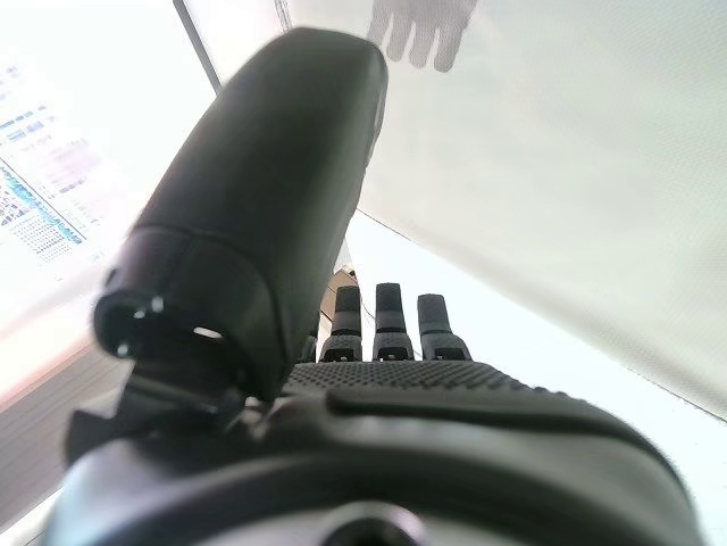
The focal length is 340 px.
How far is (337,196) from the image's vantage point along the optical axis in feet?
0.23

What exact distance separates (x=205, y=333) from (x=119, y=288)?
1.2 centimetres

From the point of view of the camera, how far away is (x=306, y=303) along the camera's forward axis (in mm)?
62

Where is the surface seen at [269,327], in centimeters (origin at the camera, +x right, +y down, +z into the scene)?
(-1.0, 0.9, 5.4)

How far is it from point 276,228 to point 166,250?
0.02 metres

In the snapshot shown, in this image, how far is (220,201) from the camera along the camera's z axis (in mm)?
54

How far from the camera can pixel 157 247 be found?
4.9 cm

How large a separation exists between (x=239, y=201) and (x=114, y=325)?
0.03 meters

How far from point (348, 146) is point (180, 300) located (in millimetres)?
47

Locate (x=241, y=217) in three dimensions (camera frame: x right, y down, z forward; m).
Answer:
(-0.015, -0.008, 0.053)

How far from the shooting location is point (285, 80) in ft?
0.23

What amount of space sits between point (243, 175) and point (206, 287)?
0.80 inches

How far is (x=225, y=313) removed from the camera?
0.158 ft

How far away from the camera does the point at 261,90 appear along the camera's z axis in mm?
68

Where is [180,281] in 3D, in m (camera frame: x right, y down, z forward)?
(-0.021, 0.001, 0.047)

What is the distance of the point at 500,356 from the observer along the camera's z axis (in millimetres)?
628

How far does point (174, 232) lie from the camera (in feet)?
0.17
